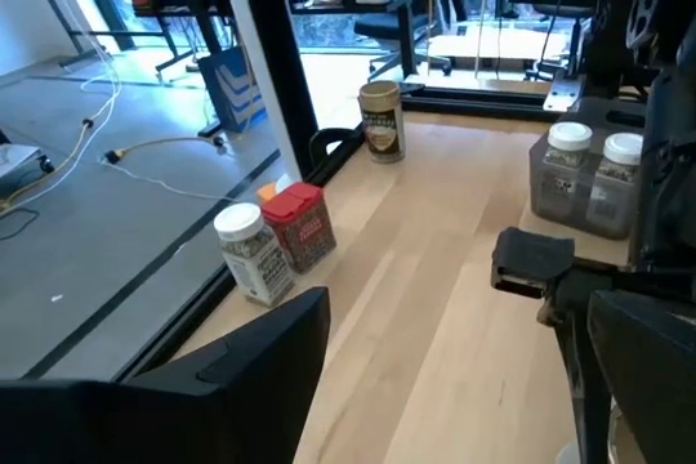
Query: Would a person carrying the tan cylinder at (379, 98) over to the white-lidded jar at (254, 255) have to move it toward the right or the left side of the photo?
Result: left
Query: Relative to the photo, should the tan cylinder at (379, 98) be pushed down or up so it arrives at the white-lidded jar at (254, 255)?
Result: down
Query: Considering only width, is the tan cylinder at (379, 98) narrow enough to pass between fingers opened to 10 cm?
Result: yes
